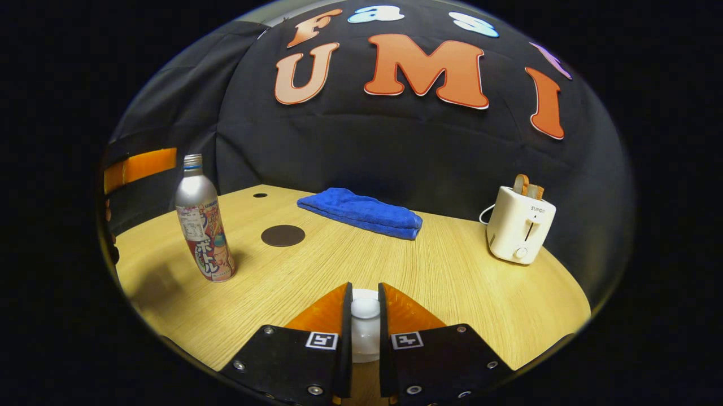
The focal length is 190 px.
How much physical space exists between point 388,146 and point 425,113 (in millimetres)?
180

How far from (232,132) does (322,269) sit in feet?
3.015

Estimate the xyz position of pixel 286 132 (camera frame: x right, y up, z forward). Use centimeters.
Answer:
(-32.0, 35.9, 65.6)

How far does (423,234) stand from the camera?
47.5 cm

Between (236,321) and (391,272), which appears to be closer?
(236,321)

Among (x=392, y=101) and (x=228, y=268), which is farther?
(x=392, y=101)

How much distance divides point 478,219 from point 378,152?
45.6 centimetres

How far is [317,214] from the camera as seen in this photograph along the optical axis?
0.545m

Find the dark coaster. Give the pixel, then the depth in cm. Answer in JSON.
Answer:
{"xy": [283, 235], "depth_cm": 38.6}

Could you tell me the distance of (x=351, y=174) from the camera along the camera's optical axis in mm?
657

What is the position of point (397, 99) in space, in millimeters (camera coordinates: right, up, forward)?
(113, 393, 474)

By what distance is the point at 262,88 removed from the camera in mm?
573

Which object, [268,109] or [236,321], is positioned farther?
[268,109]

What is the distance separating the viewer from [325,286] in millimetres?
252

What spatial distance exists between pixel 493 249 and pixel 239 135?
3.747ft

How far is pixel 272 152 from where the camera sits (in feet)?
2.384

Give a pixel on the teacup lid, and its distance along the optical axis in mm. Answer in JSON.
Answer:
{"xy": [365, 309], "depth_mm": 108}

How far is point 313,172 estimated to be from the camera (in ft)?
2.324

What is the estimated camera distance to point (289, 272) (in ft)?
0.887
